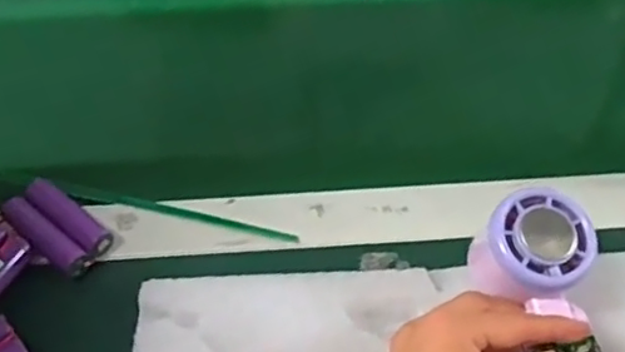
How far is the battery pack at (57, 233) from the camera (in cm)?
45.8
